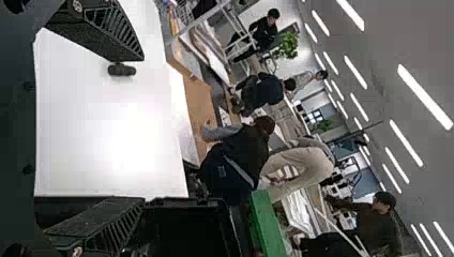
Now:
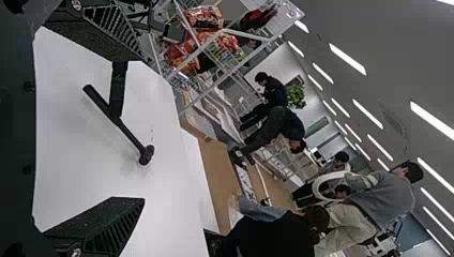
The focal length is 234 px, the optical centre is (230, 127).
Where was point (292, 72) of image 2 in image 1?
[289, 18]
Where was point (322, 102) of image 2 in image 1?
[314, 55]
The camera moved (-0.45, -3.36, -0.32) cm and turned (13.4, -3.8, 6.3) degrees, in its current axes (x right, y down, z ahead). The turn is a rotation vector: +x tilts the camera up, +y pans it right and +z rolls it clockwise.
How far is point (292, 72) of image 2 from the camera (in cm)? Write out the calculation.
Same point in image 1: (289, 18)
Lens distortion: small
Without the rotation = (289, 18) rotated by (-13.4, 3.8, -6.3) degrees = (292, 72)
Shift in x = 292 − 292 = 0 px, too small to triangulate
Depth ≈ 686.9 cm
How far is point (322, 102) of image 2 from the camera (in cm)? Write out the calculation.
Same point in image 1: (314, 55)
Lens distortion: small
Without the rotation = (314, 55) rotated by (-13.4, 3.8, -6.3) degrees = (322, 101)
Shift in y = 101 − 102 = -1 px, too small to triangulate
Depth ≈ 711.0 cm
